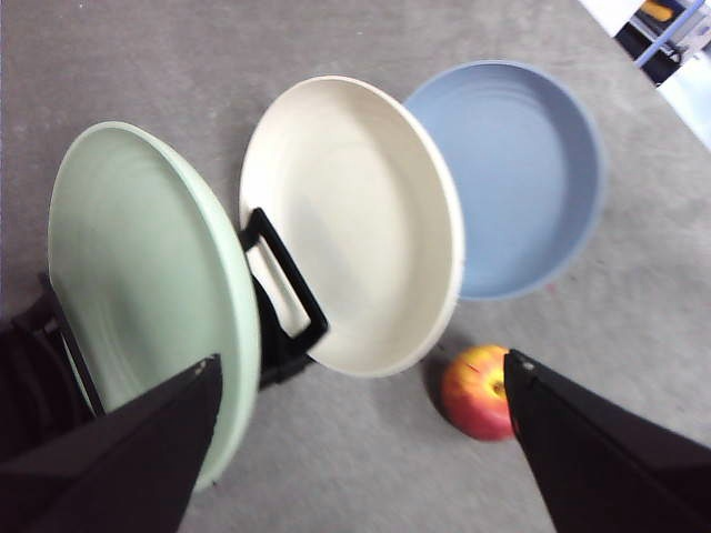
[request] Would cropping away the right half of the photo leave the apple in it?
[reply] No
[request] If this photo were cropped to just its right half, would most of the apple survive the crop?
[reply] Yes
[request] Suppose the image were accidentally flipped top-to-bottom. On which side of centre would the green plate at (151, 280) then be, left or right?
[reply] Left
